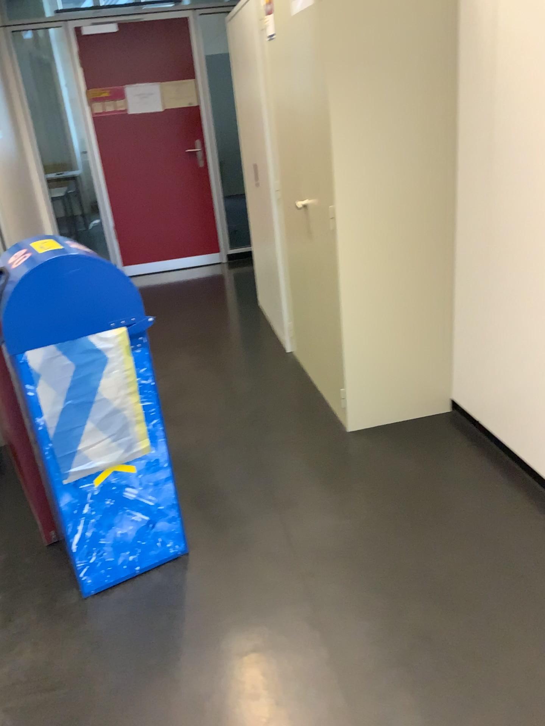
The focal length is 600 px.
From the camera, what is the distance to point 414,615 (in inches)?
68.0

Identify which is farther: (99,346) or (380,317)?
(380,317)

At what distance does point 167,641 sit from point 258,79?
2.72 meters

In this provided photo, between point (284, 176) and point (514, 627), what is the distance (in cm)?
224

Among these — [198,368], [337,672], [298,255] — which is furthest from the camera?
[198,368]

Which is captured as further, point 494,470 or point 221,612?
point 494,470

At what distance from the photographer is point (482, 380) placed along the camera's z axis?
2459 millimetres

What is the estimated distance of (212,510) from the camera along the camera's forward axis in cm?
229

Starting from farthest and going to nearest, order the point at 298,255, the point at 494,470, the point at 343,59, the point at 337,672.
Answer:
the point at 298,255
the point at 494,470
the point at 343,59
the point at 337,672

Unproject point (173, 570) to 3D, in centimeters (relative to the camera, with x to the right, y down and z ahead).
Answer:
(-33, 72, 201)

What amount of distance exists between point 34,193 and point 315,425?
297cm

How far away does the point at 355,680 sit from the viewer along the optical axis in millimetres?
1561

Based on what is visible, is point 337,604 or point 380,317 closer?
point 337,604

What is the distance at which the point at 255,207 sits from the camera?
12.9ft

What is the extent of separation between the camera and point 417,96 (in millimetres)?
2242

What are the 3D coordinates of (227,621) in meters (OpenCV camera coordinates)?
(-0.13, 0.79, 1.78)

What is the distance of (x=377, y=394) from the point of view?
8.82ft

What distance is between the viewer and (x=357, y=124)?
87.7 inches

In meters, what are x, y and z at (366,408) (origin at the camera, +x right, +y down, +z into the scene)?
(0.42, 0.24, 2.69)

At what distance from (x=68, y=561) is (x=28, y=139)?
3.52 meters

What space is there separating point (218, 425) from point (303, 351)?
70 centimetres

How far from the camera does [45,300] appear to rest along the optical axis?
1.59 metres

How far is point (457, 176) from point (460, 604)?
1.57 m
